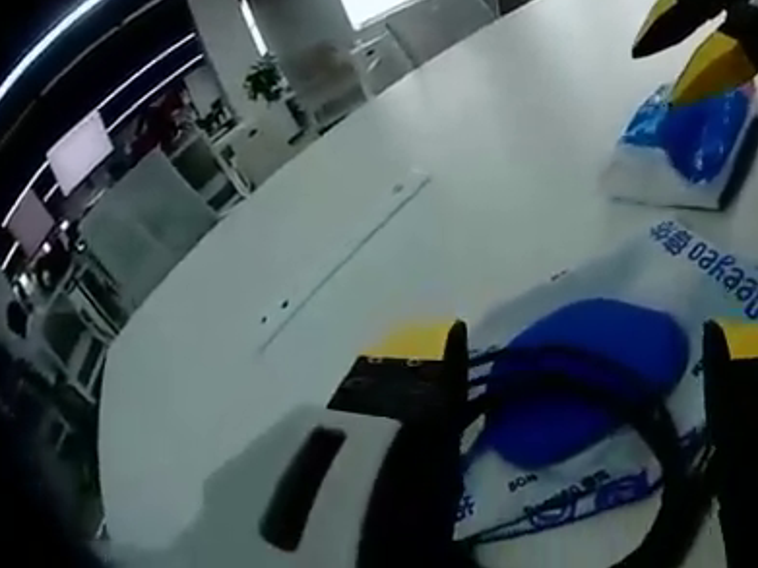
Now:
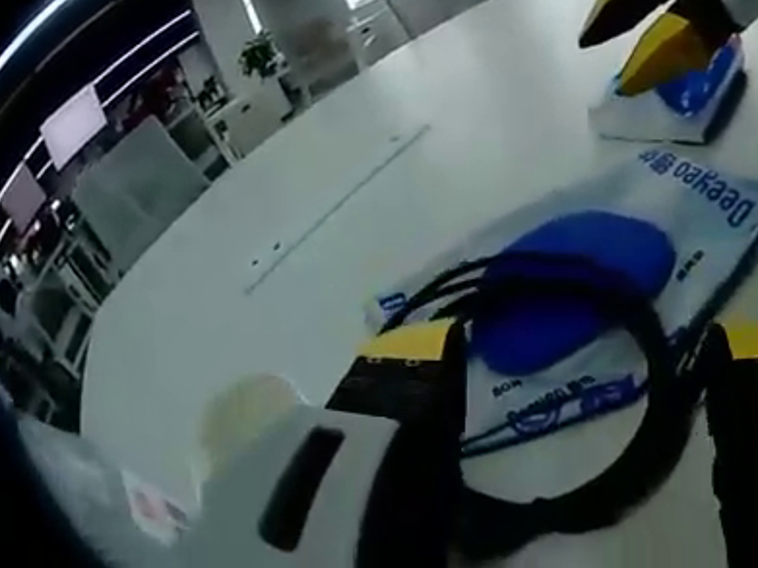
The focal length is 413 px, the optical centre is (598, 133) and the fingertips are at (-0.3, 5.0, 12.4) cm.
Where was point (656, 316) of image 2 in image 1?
[669, 416]
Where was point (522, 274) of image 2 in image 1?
[532, 369]
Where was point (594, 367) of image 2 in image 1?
[608, 461]
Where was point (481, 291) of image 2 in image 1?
[491, 390]
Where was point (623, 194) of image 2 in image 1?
[634, 277]
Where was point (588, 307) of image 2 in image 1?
[599, 404]
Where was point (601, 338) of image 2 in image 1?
[614, 435]
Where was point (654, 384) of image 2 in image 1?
[667, 483]
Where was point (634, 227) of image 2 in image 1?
[647, 317]
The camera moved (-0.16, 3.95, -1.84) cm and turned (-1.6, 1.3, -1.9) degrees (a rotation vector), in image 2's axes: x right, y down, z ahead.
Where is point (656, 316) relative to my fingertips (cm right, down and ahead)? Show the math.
Match in image 1: (669, 416)
Lens distortion: too large to triangulate
Depth by eye ≈ 16.9 cm
Right of the camera ≈ 2.6 cm
Down from the camera ≈ 8.1 cm
Offset = (right, down, depth) − fingertips = (2.6, 8.1, 16.9) − (-0.3, 5.0, 12.4) = (2.9, 3.1, 4.5) cm
If I closed now, would that point be between the fingertips? no
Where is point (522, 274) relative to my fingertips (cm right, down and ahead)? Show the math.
Match in image 1: (532, 369)
Lens distortion: too large to triangulate
Depth by eye ≈ 20.3 cm
Right of the camera ≈ -3.9 cm
Down from the camera ≈ 7.3 cm
Offset = (right, down, depth) − fingertips = (-3.9, 7.3, 20.3) − (-0.3, 5.0, 12.4) = (-3.6, 2.3, 7.9) cm
If I closed now, would that point be between the fingertips? no
